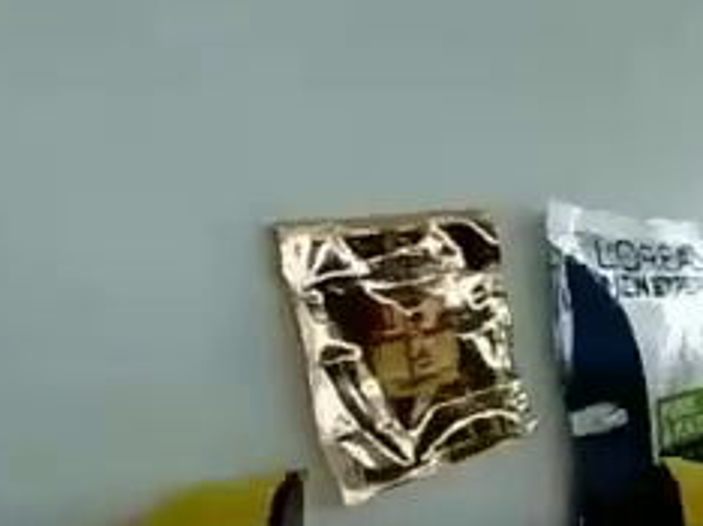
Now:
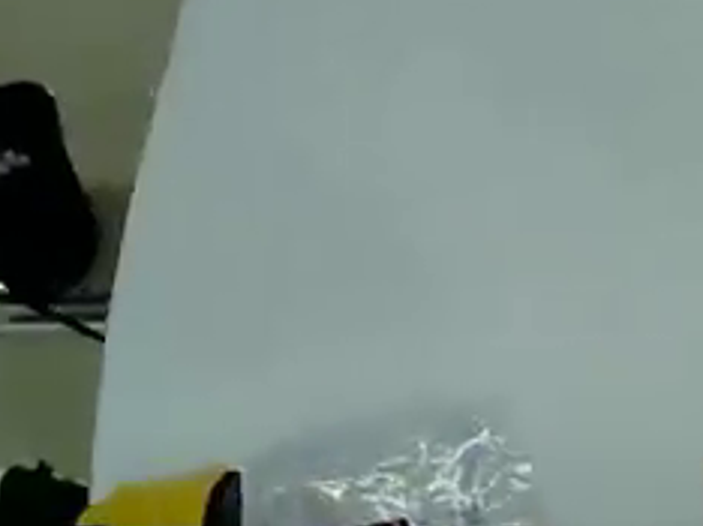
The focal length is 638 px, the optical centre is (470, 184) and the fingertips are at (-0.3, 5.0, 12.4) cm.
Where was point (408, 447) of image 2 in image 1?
out of view
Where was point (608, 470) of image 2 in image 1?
[34, 325]
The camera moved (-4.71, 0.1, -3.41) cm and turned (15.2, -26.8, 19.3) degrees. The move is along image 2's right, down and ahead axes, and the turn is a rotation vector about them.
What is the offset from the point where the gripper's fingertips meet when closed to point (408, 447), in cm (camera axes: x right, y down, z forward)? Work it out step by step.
Match in image 1: out of view, so can't triangulate
Depth ≈ 13.5 cm
Right of the camera ≈ -1.4 cm
Down from the camera ≈ 6.0 cm
From the fingertips = (right, down, depth) − fingertips = (-1.4, 6.0, 13.5) − (-0.3, 5.0, 12.4) = (-1.1, 1.0, 1.1) cm
Between the fingers? maybe
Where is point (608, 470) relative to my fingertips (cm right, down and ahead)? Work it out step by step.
Match in image 1: (34, 325)
Lens distortion: too large to triangulate
Depth ≈ 13.6 cm
Right of the camera ≈ 3.2 cm
Down from the camera ≈ 6.7 cm
From the fingertips = (right, down, depth) − fingertips = (3.2, 6.7, 13.6) − (-0.3, 5.0, 12.4) = (3.5, 1.7, 1.2) cm
Between the fingers? maybe
